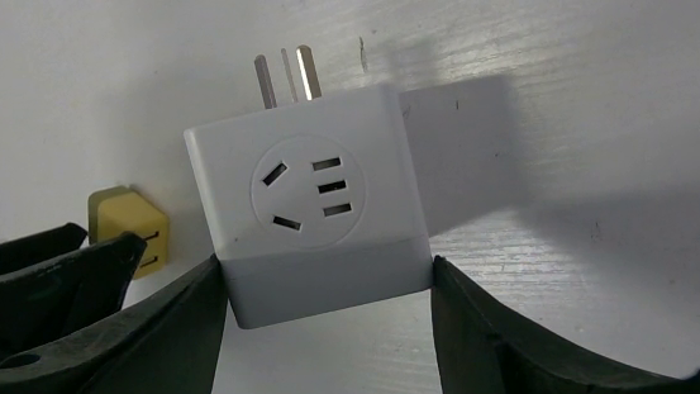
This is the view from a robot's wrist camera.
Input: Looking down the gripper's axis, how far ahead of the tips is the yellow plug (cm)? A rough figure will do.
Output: 10 centimeters.
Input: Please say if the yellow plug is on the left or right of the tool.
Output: The yellow plug? left.
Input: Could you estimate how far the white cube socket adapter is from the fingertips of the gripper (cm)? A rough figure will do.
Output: 3 centimeters away.
